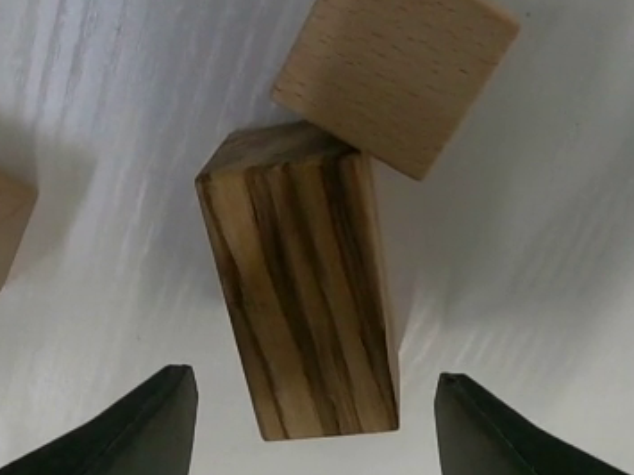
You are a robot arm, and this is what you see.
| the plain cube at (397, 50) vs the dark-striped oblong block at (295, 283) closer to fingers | the dark-striped oblong block |
